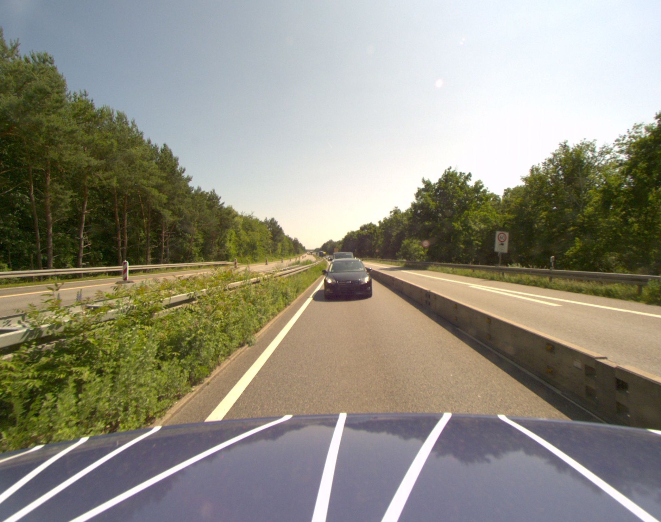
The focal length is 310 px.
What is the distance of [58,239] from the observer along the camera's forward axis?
2600cm

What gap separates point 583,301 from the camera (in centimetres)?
991

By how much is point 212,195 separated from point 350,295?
46326mm

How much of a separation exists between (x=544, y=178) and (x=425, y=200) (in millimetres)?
13176

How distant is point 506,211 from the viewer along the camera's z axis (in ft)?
125

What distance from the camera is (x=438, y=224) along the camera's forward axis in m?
33.3

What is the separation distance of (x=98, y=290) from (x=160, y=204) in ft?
67.8

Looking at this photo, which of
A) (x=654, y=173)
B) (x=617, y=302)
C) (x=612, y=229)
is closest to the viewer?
(x=617, y=302)

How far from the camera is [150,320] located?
3.95 m

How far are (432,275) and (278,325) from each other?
62.3 feet

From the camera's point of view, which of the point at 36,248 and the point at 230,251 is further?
the point at 230,251

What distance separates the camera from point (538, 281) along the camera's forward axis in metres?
13.6

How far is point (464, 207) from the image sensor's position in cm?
3436

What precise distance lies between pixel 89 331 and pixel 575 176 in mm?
38761

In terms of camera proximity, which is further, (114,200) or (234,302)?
(114,200)

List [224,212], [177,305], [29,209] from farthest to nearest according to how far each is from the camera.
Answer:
1. [224,212]
2. [29,209]
3. [177,305]

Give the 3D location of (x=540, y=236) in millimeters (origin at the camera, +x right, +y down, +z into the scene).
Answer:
(20232, -2353, 28822)

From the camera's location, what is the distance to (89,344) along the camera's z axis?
11.3 feet

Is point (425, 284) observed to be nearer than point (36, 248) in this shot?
Yes

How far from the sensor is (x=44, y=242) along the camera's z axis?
26.3 meters

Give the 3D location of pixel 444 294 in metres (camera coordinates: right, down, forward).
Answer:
(4.72, 1.37, 12.47)

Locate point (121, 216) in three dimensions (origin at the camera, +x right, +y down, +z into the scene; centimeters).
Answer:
(-2371, -509, 3625)

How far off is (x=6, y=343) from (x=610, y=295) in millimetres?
14116
